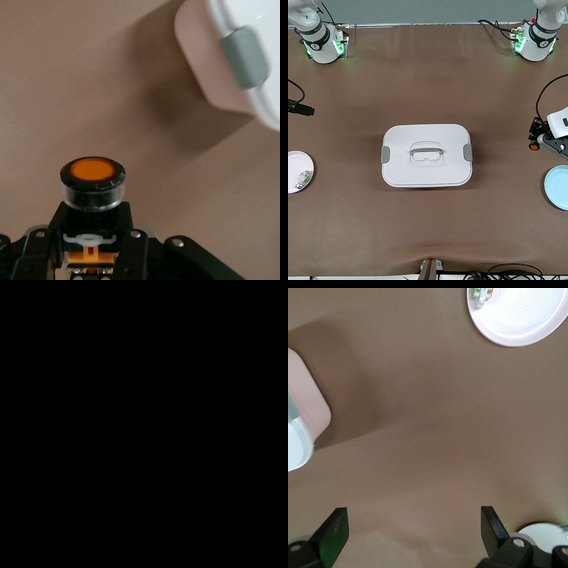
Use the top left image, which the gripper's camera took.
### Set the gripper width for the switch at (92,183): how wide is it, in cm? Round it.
3

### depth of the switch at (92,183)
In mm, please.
126

